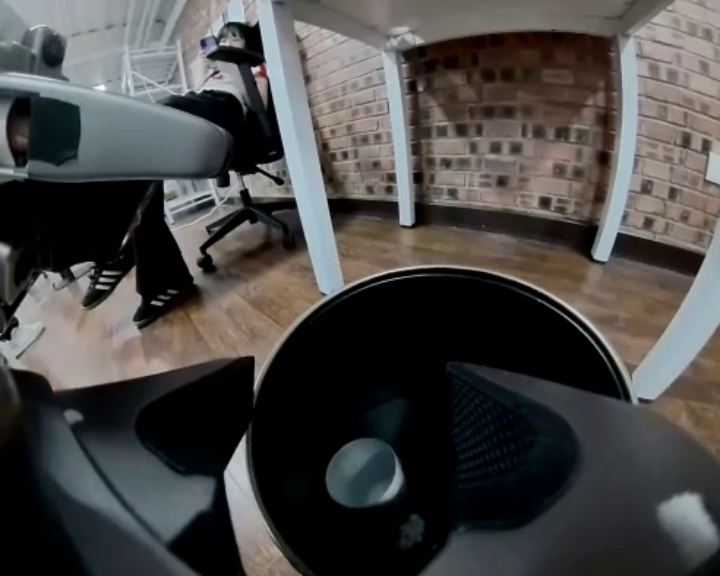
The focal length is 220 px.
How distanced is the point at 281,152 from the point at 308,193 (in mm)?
667

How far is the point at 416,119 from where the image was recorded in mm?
631

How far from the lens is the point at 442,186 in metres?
0.733

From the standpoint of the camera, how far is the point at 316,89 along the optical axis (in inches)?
29.57

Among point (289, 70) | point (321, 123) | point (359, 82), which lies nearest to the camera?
point (289, 70)

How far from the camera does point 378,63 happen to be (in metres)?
0.559

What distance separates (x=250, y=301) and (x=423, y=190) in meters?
0.727

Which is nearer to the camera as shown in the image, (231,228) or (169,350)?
(169,350)

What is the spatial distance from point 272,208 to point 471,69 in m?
1.015

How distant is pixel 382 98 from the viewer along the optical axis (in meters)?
0.642

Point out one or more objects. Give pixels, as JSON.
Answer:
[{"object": "pale paper cup", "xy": [366, 474]}, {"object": "round black trash bin", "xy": [309, 385]}]

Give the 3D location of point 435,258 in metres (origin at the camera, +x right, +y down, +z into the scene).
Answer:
(0.227, -0.086, 0.638)

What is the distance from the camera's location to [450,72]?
470mm

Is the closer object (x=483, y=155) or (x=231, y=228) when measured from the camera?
(x=483, y=155)

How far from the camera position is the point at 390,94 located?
1.822ft

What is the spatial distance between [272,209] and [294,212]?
16.0 cm

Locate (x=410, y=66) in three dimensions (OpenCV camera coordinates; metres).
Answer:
(0.182, -0.747, 0.516)

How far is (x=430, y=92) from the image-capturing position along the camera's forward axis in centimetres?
54.6
